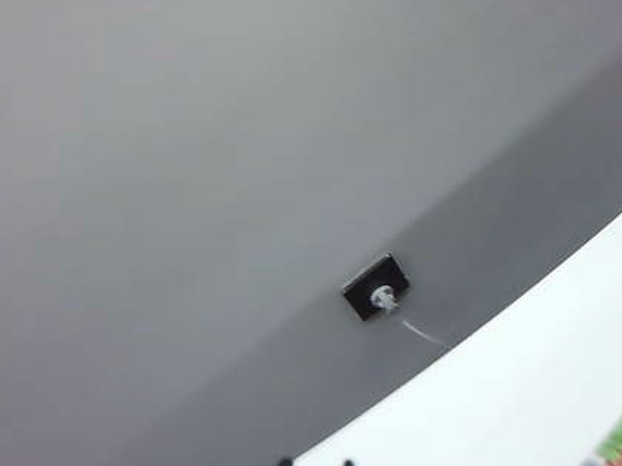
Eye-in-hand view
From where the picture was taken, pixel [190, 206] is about 29.9 inches away.
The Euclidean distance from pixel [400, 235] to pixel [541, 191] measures 10.2 inches.
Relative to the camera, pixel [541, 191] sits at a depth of 40.2 inches.
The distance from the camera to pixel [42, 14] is 23.4 inches.
